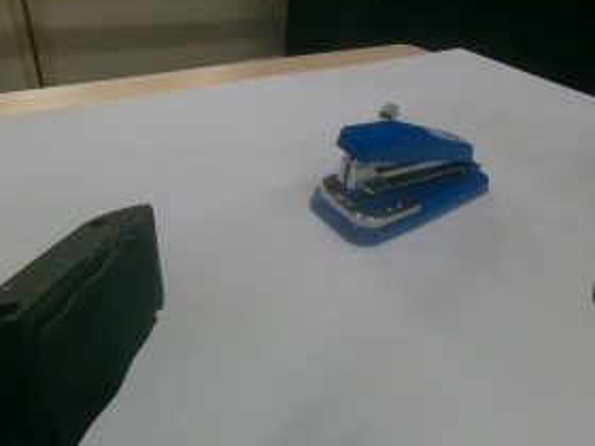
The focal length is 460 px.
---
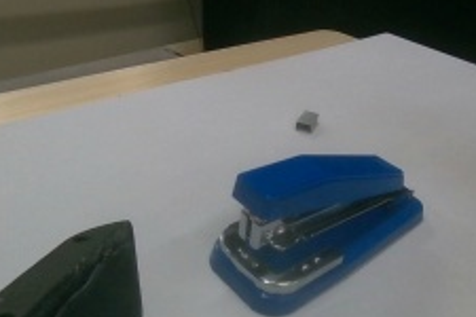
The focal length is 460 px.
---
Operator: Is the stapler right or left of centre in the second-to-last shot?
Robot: Right
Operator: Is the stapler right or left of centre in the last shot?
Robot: Right
